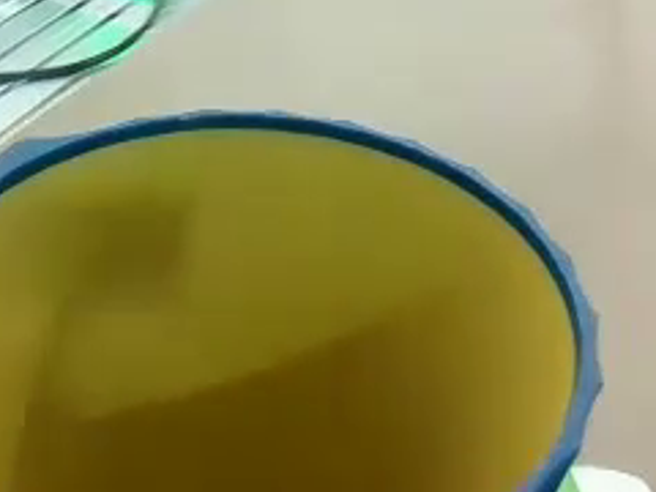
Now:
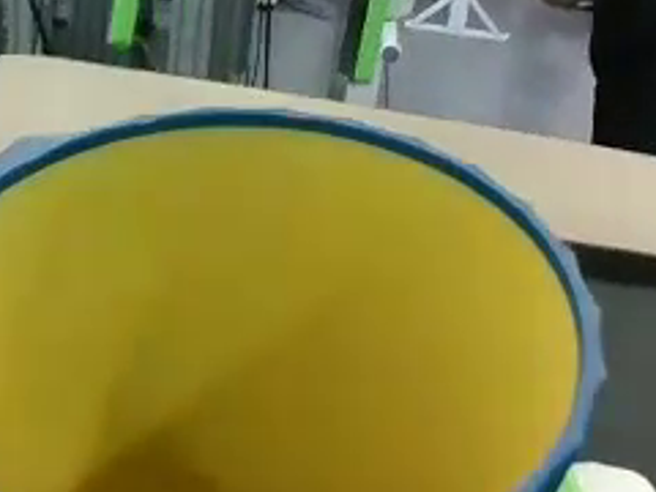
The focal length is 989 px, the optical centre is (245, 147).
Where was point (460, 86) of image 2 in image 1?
out of view
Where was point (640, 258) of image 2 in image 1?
out of view
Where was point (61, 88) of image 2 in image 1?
out of view
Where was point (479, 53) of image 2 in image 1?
out of view
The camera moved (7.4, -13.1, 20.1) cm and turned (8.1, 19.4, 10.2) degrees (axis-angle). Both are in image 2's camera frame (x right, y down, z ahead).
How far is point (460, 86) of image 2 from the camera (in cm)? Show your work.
Same point in image 1: out of view, so can't triangulate
Depth ≈ 302.8 cm
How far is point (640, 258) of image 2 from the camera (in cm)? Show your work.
Same point in image 1: out of view, so can't triangulate
Depth ≈ 47.9 cm
